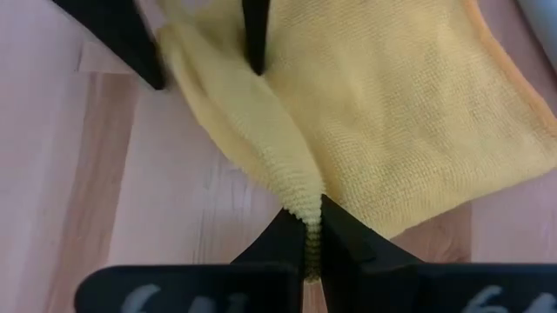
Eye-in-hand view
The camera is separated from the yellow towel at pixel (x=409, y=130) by 13.1 cm.
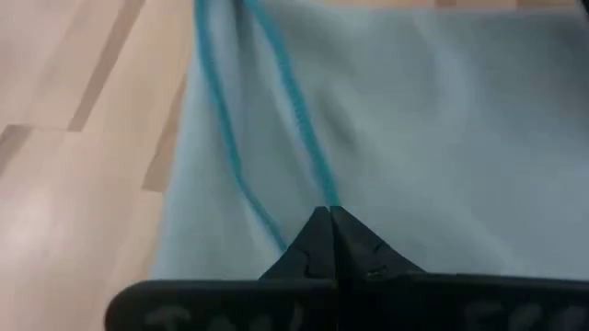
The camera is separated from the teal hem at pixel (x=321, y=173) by 13.4 cm.
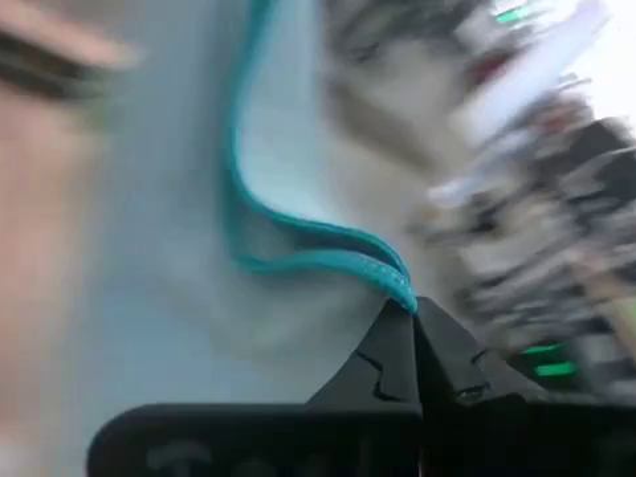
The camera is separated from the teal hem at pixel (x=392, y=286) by 10.3 cm.
